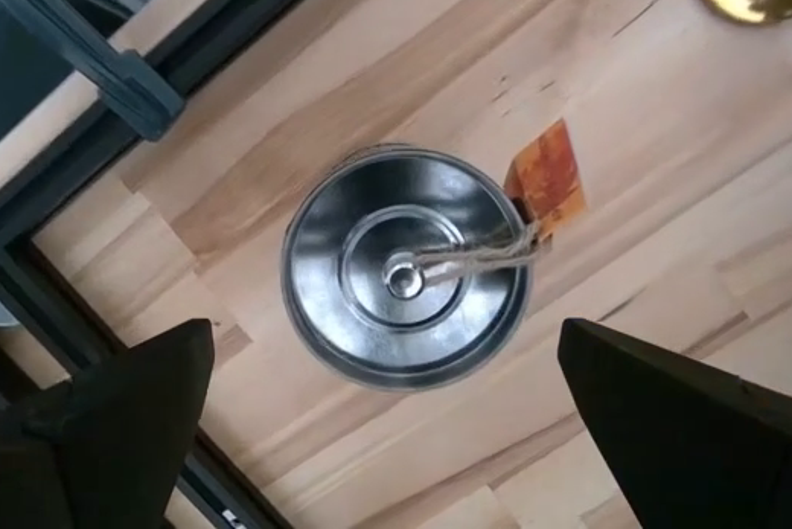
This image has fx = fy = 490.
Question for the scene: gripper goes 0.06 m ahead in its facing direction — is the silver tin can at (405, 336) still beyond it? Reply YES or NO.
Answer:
NO.
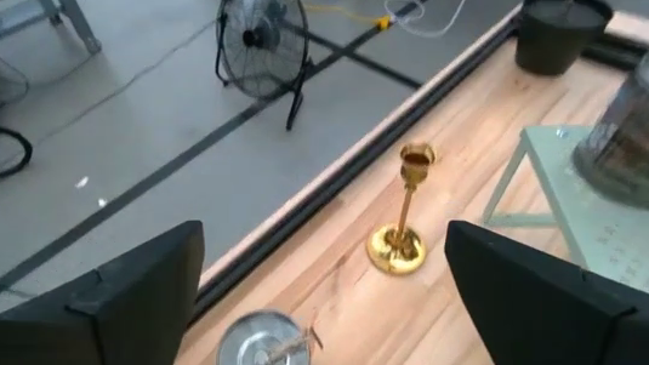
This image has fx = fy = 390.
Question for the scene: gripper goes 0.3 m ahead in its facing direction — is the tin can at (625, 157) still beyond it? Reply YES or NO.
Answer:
NO.
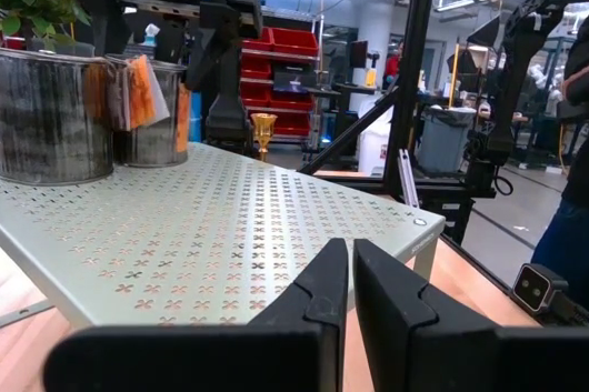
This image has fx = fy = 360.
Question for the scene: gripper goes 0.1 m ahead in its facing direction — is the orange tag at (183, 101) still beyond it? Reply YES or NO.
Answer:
YES.
